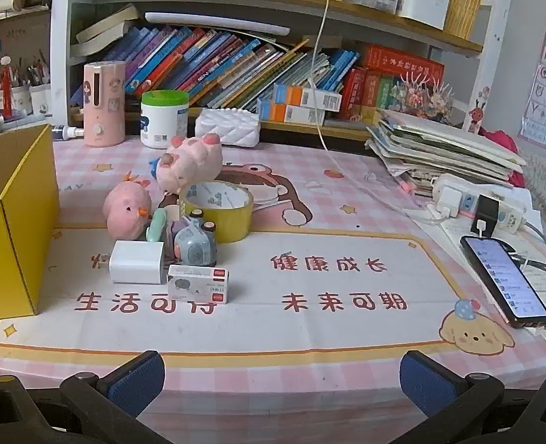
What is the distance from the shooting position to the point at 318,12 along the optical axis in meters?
0.739

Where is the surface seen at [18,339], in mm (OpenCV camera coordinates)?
(-220, 93, 246)

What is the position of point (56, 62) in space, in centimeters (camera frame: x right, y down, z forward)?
(-44.5, -34.5, 61.1)

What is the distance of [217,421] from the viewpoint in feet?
0.837

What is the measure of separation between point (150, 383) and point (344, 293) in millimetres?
282

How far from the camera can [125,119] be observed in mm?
703

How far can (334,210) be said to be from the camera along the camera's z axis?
1.727ft

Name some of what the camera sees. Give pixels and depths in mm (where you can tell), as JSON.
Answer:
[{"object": "pink dispenser", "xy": [103, 103], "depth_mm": 601}, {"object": "small white carton", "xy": [198, 284], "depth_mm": 314}, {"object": "white charger cube", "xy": [136, 262], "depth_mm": 323}, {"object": "yellow tape roll", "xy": [220, 209]}, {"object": "power strip", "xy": [470, 205], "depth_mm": 565}, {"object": "white tub", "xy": [163, 120], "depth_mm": 624}]

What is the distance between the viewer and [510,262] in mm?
427

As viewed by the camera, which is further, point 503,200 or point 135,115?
point 135,115

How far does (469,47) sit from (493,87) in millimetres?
447

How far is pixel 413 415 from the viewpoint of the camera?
27.6cm

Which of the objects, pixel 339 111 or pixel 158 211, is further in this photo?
pixel 339 111

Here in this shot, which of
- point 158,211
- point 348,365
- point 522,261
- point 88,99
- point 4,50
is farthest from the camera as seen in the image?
point 4,50

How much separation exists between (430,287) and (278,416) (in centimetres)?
23.8

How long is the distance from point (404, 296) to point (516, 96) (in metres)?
1.124

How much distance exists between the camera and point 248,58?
0.751m

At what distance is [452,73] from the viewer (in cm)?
87.7
